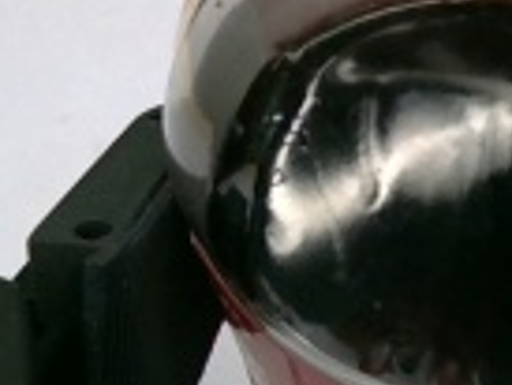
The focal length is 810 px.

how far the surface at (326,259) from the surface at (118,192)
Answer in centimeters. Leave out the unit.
2.8
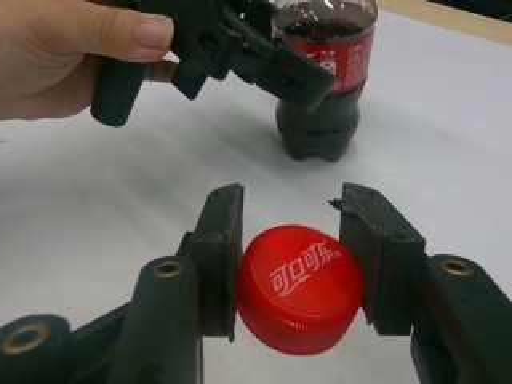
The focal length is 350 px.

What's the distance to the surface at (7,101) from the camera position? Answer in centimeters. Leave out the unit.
18.3
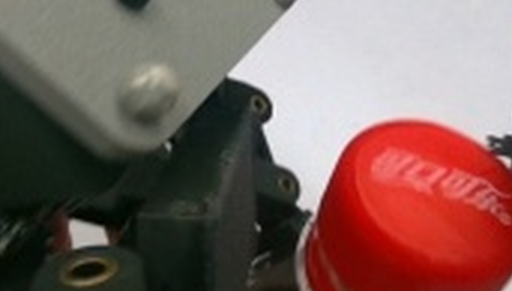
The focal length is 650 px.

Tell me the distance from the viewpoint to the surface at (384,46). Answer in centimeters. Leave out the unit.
43.7
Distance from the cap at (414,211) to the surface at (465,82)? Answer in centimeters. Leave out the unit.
36.7
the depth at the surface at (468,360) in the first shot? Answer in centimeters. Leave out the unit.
6.5
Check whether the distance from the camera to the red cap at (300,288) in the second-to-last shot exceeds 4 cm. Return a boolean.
True
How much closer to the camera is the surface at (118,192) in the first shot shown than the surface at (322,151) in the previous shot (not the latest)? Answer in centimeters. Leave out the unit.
16.1
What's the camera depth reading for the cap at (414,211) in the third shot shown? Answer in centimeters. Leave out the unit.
7.8
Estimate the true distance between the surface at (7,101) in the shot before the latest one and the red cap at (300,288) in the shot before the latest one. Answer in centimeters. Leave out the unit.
18.9
